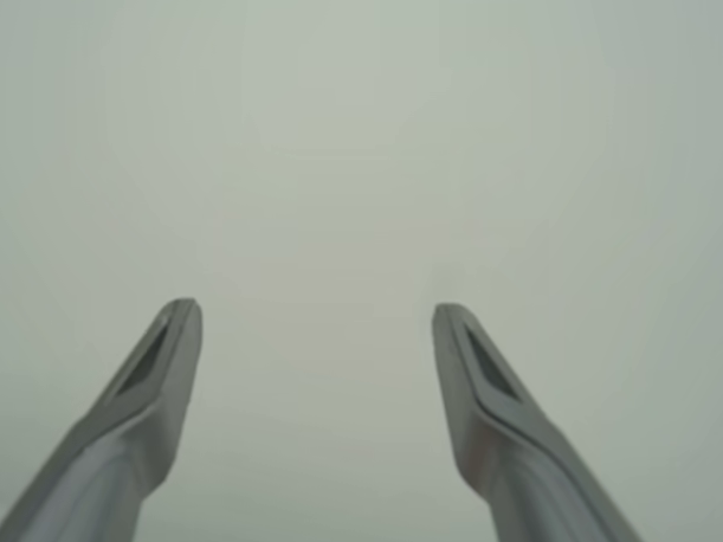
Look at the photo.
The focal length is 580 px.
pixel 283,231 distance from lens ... 607 millimetres
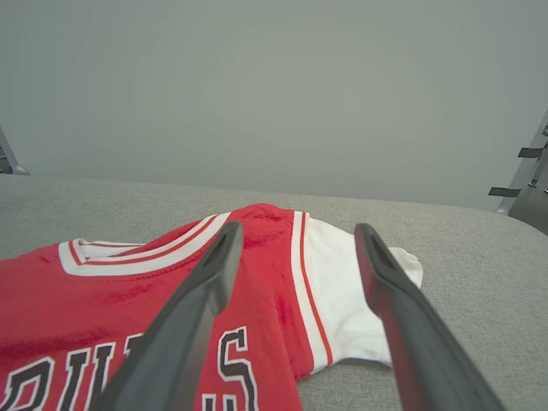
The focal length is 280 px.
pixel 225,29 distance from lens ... 486 millimetres
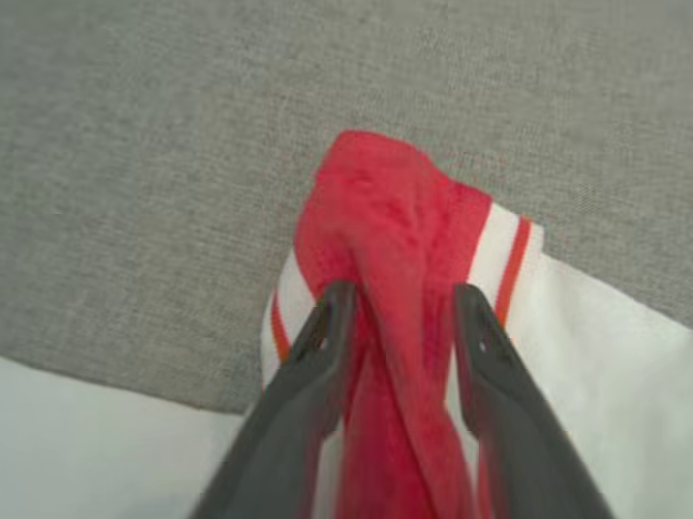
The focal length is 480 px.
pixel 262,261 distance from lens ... 125 millimetres
